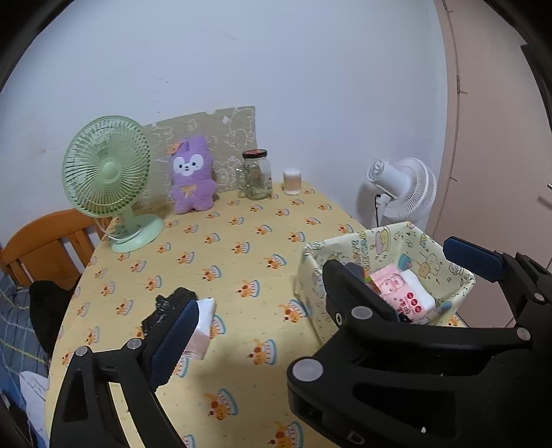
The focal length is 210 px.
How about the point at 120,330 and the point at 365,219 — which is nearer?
the point at 120,330

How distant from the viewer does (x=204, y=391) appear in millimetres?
194

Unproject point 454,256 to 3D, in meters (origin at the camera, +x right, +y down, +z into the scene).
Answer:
(0.130, 0.012, 0.117)

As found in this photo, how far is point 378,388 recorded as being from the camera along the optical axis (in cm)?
4.1

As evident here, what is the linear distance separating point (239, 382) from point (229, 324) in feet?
0.292

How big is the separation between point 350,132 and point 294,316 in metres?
0.725

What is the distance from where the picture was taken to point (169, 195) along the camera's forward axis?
2.070ft

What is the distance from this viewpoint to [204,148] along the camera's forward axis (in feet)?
1.809

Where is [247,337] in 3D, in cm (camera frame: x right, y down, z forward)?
(-4.1, 12.9, 26.1)

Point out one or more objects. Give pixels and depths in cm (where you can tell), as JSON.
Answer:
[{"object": "green desk fan", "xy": [107, 172], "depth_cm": 29.4}, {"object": "wooden chair", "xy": [48, 247]}, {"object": "purple plush", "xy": [191, 175], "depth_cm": 53.3}, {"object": "white floor fan", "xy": [404, 189], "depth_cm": 68.0}, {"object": "small white container", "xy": [292, 180], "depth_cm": 61.8}, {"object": "glass jar", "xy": [257, 175]}]

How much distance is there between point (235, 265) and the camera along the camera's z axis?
15.10 inches

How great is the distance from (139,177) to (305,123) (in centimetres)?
54.8

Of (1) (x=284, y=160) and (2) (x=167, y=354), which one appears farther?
(1) (x=284, y=160)

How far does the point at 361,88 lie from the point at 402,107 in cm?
25.6

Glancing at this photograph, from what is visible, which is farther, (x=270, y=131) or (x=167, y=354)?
(x=270, y=131)

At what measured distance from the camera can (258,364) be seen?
8.95 inches

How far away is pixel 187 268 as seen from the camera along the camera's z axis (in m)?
0.380

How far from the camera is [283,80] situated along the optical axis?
0.543 metres
